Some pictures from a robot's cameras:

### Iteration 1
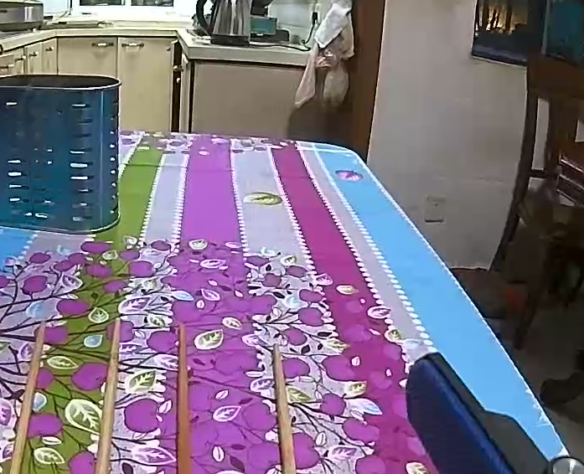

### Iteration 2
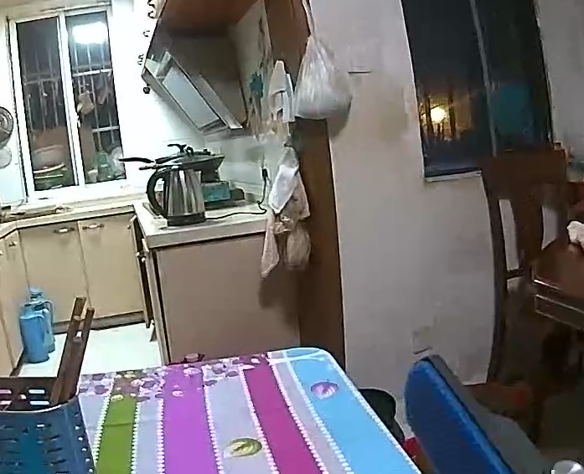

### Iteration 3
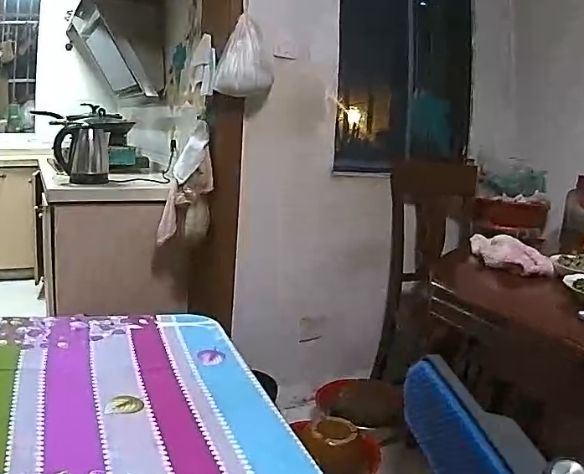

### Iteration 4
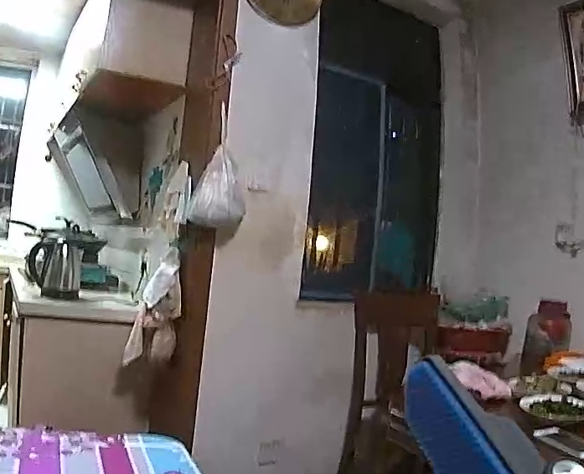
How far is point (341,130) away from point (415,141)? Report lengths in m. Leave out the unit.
0.49
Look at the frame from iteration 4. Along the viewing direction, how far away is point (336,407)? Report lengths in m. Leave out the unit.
2.00
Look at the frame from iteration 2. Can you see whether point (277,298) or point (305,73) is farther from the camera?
point (277,298)
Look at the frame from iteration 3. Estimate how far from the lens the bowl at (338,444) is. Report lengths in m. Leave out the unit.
1.40
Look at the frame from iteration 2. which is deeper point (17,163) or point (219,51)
point (17,163)
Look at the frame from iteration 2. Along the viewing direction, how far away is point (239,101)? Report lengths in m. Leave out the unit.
2.44
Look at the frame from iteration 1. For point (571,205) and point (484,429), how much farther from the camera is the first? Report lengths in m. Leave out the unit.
1.77
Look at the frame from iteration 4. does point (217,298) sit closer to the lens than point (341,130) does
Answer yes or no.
Yes.
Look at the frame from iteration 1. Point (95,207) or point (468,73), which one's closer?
point (95,207)
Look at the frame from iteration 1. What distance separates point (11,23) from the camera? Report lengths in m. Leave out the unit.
2.56
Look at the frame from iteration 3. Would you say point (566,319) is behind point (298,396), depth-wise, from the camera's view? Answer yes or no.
No.
